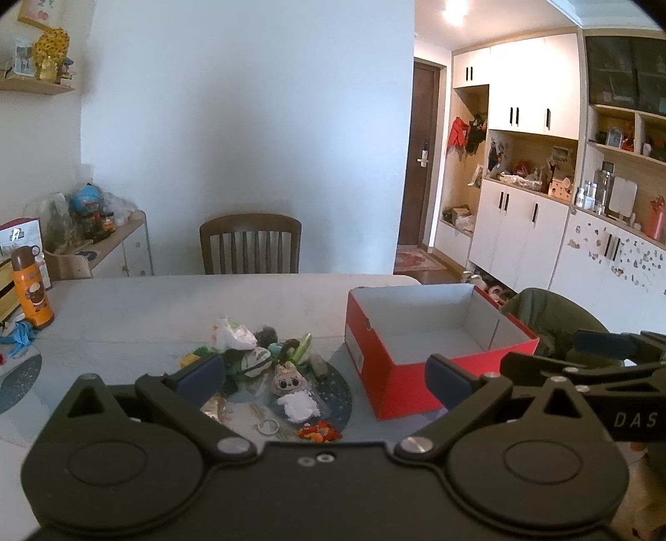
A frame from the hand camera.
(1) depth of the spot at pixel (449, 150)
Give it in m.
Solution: 2.89m
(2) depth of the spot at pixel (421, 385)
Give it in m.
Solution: 0.39m
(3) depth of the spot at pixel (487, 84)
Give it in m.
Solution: 2.10m
